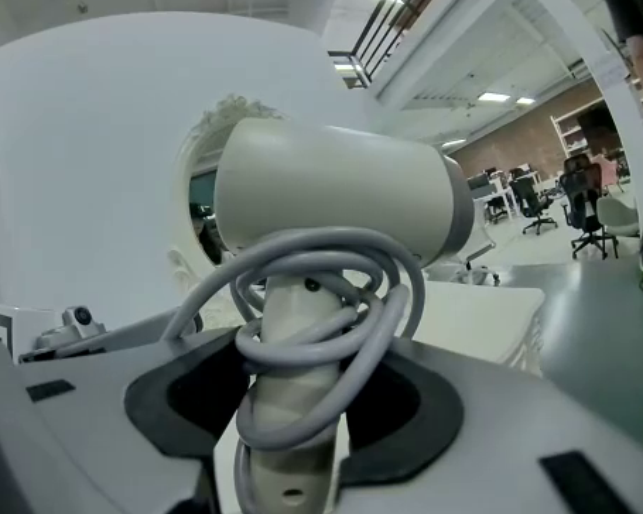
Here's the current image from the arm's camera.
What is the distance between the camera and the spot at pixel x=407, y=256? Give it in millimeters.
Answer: 100 millimeters.
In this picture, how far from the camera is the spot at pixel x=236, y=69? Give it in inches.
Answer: 22.3 inches.
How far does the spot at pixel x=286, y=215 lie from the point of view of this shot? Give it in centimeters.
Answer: 9.0 centimeters.
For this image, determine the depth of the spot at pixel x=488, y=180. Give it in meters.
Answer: 3.831 meters.
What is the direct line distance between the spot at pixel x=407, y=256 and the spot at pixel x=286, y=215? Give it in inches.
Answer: 2.4 inches.
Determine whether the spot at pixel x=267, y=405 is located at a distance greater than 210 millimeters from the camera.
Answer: No.
